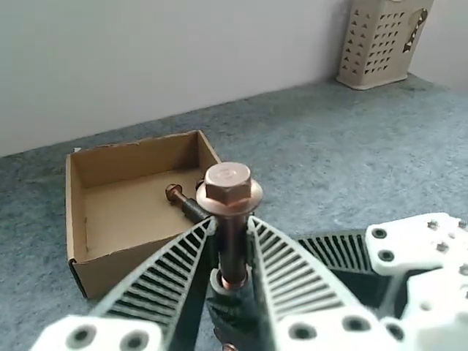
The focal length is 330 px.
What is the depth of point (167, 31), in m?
0.446
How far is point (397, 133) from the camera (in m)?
0.503
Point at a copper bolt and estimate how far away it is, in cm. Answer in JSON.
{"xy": [232, 185], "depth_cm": 9.7}
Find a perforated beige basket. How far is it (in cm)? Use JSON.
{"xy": [380, 40], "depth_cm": 53.0}
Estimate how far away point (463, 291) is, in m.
0.099
